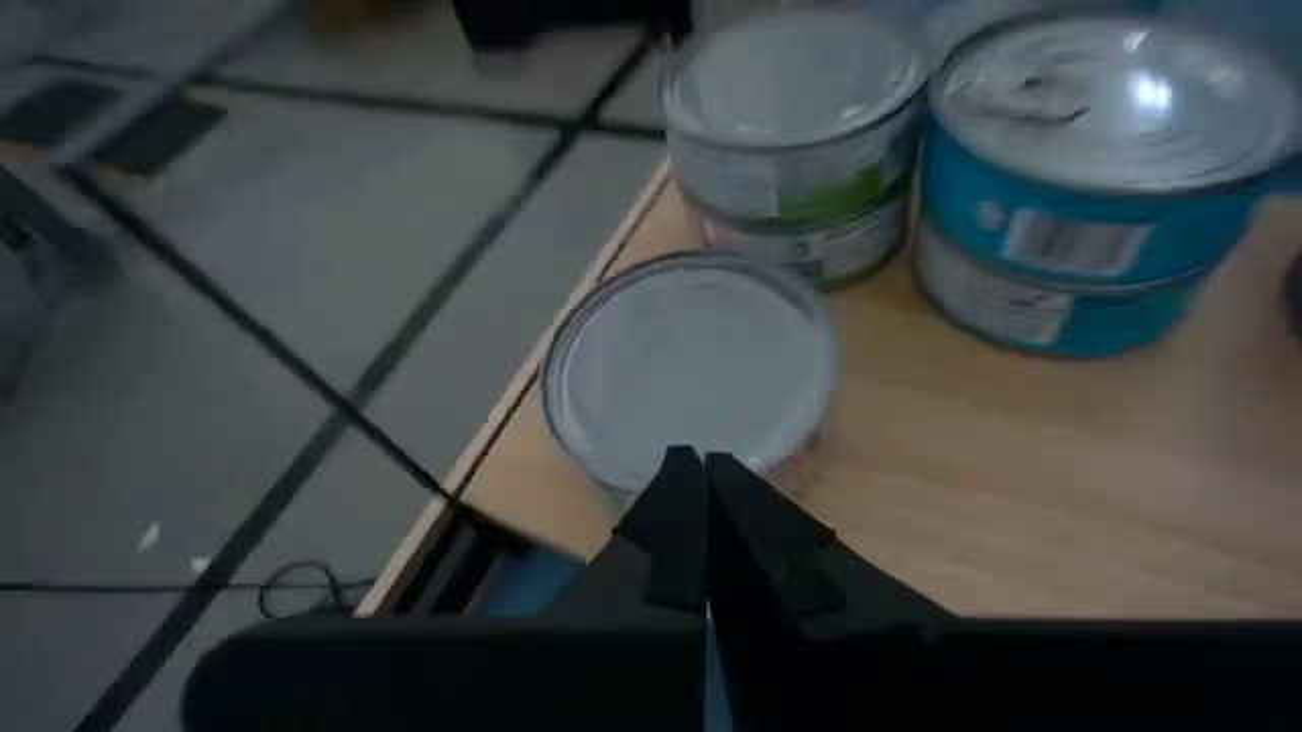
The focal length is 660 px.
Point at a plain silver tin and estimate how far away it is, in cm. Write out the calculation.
Pixel: (692, 377)
Opposite edges: (541, 391), (839, 345)
Size in pixels = sqrt((839 - 541)^2 + (391 - 345)^2) = 302 px
Physical size ≈ 8.6 cm
Distance from the camera = focal length * physical size / size in pixels = 660 * 8.6 / 302 = 18.8 cm
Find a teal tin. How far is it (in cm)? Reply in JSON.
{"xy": [1087, 173], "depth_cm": 15.8}
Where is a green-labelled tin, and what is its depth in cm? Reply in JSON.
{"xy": [792, 133], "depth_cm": 19.1}
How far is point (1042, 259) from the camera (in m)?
0.171
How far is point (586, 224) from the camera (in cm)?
166.8
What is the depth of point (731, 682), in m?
0.085
